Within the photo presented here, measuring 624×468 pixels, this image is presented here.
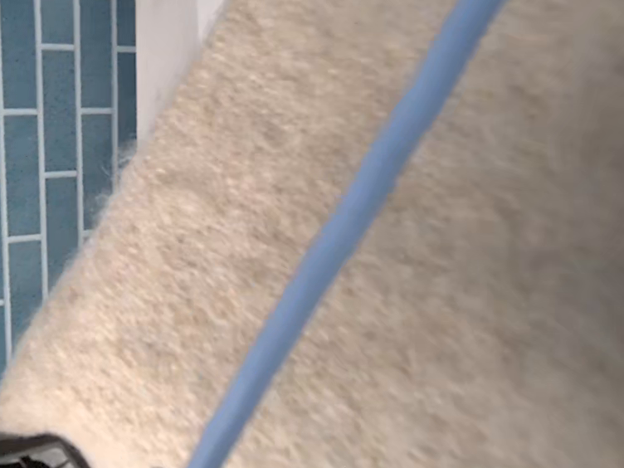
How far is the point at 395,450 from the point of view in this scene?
14.4 cm

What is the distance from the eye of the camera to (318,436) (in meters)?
0.145

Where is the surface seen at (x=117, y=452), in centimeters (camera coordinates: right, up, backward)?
(-5.2, -5.4, -14.6)

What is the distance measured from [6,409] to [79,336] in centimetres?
3.7

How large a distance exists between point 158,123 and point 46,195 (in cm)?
44.9

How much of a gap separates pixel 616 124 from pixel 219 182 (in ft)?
0.269

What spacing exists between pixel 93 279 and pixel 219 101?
0.057 meters

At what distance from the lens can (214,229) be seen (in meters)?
0.150

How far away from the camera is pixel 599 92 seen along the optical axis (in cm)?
12.6

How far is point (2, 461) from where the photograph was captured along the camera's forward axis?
0.146m

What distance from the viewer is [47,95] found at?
52.3 cm

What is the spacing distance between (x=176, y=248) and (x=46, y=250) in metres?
0.475

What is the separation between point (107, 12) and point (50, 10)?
0.062m

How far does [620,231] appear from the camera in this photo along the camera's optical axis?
0.126 m

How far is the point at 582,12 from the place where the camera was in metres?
0.128

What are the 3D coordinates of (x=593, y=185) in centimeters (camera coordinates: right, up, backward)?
(4.9, 1.0, -12.8)

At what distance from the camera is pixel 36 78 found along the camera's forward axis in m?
0.514

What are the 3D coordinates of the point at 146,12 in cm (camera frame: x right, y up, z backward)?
(-14.8, 18.8, -48.1)
